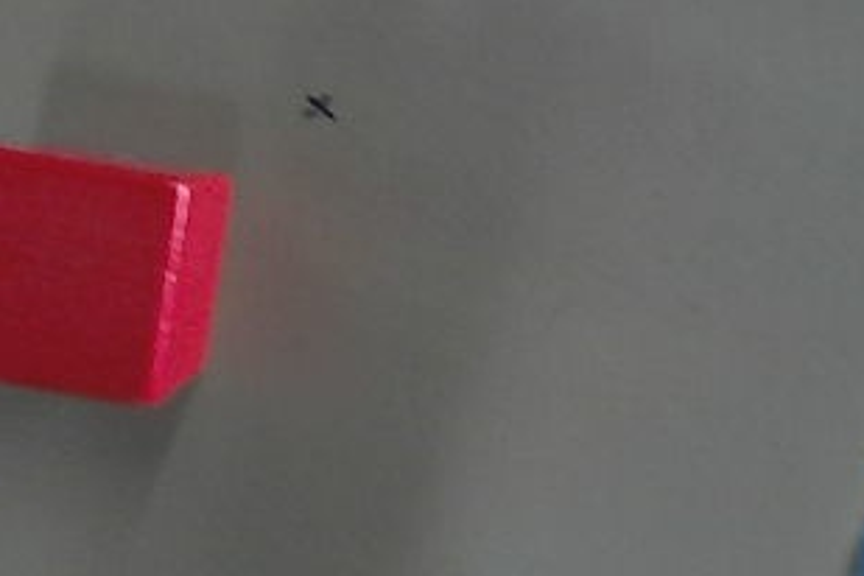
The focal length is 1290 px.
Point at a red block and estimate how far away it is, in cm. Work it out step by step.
Location: (76, 272)
Opposite edges: (62, 392), (100, 157)
Span in the image = sqrt((100 - 62)^2 + (392 - 157)^2) = 238 px
Physical span ≈ 5.0 cm
Distance = focal length * physical span / span in the image = 1290 * 5.0 / 238 = 27.1 cm
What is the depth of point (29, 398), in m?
0.33
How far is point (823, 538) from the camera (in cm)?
32.2
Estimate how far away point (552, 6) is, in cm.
32.3
